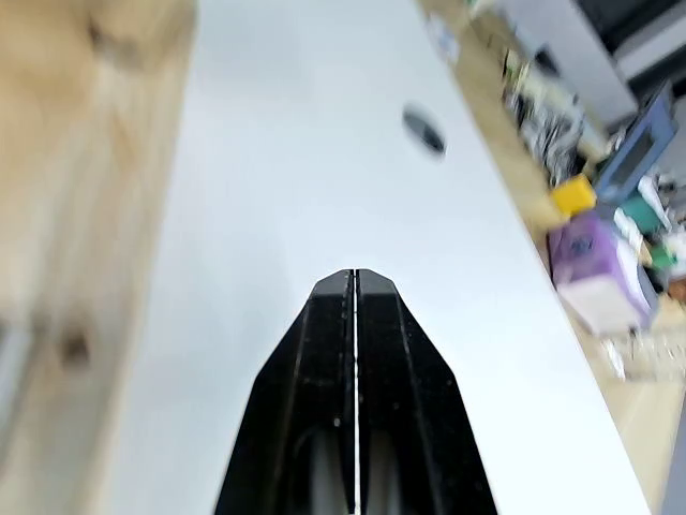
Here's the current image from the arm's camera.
**Can you tell how far the surface at (21, 235) is from the camera?**
10.4 cm

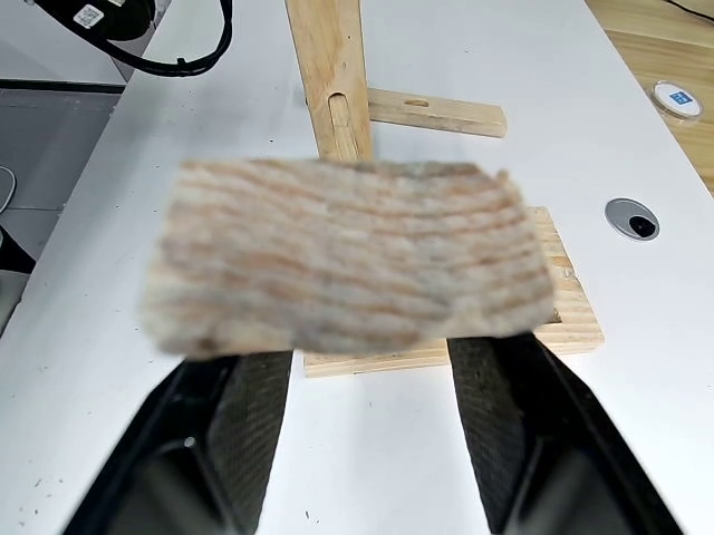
**Can you tell how far the surface at (384, 470) is from the camera?**
23.3 cm

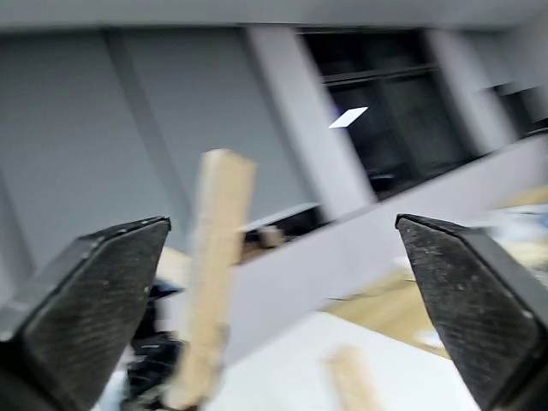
**Can you tell how far the surface at (139, 229) is from the camera?**
7.7 cm

